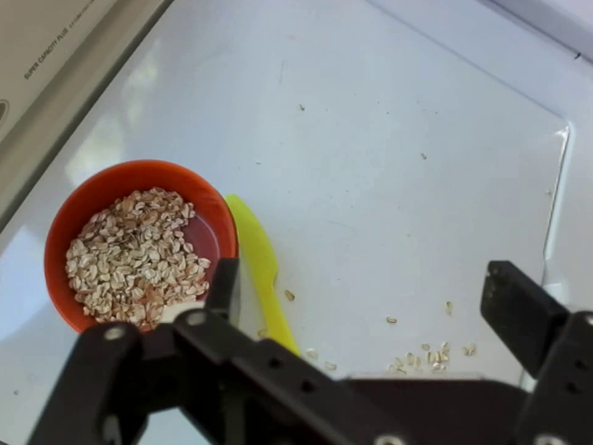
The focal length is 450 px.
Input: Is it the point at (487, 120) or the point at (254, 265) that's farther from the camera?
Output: the point at (487, 120)
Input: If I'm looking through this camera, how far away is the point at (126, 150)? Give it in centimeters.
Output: about 37.3 cm
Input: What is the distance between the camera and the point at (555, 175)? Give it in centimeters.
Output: about 49.8 cm
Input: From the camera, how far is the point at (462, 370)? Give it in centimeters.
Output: about 40.3 cm
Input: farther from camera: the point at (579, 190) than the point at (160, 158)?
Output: yes
